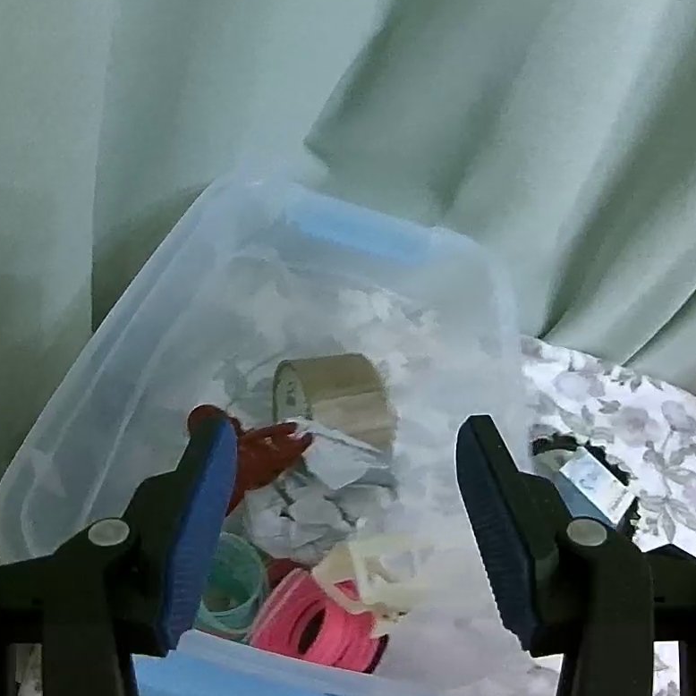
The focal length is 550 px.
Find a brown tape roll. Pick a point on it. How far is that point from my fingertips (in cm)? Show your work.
Where the fingertips would meet: pixel (340, 430), depth ≈ 13.1 cm
Brown tape roll: pixel (332, 389), depth ≈ 35.4 cm
Forward = object depth - fingertip depth = 35.4 - 13.1 = 22.3 cm
Right of the fingertips ≈ -0.5 cm
Down from the fingertips ≈ 3.2 cm
Total distance = √(forward² + right² + down²) = √(22.3² + (-0.5)² + 3.2²) = 22.5 cm
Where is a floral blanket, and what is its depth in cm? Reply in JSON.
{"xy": [684, 454], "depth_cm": 48.8}
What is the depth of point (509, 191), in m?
0.44
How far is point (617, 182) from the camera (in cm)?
45.4
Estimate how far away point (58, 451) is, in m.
0.19
